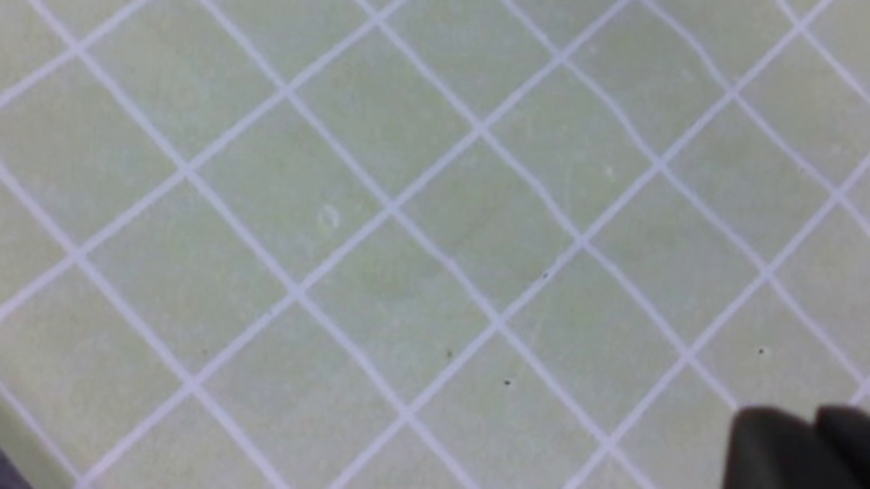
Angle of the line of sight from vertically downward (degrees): 22
